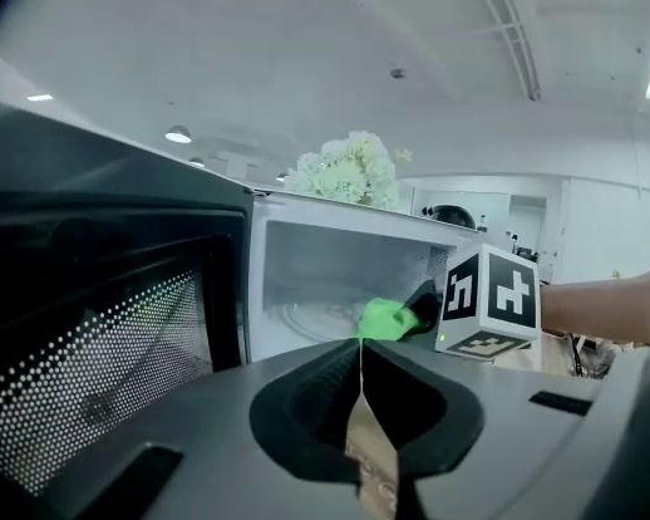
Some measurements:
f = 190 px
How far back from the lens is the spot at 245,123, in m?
3.88 m
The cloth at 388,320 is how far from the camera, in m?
0.25 m
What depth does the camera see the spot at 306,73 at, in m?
2.35 m
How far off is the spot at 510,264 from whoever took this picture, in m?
0.10 m
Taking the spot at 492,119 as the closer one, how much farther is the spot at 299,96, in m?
1.10 m
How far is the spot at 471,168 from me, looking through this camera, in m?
2.34 m
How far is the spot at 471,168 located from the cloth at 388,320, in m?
3.48 m
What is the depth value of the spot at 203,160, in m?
4.98 m
